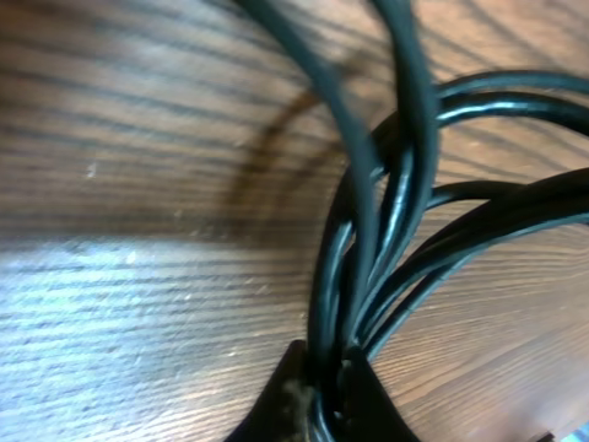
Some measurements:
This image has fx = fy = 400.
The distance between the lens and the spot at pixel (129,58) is 8cm.
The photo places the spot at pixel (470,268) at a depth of 17cm.
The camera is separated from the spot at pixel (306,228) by 12cm.
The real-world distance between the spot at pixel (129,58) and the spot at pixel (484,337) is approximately 22cm.
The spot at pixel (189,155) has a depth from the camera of 9cm.
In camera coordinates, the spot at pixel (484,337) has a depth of 22cm.
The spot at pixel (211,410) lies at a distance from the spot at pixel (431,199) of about 10cm.
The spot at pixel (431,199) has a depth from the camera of 13cm.
